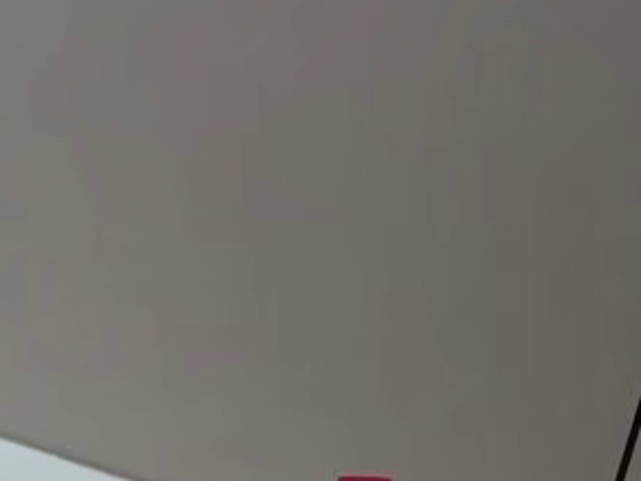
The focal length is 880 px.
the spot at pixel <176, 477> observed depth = 52.9 centimeters
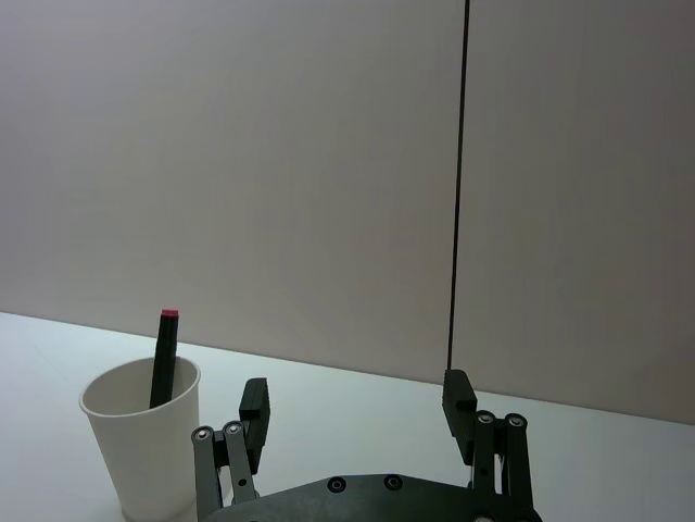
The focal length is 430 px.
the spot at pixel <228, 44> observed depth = 49.8 centimeters
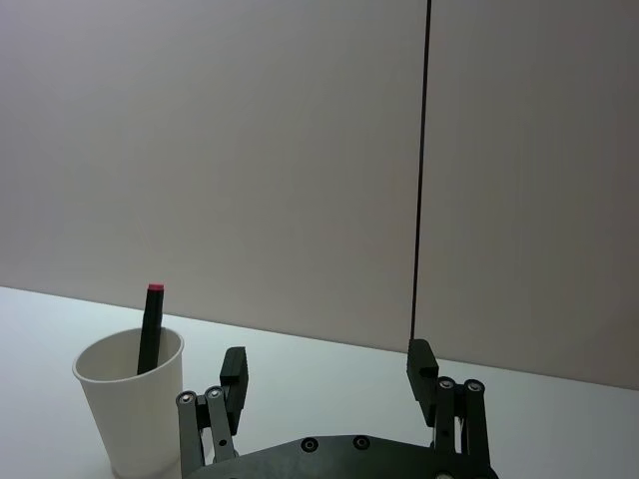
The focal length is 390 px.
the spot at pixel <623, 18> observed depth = 33.7 centimeters
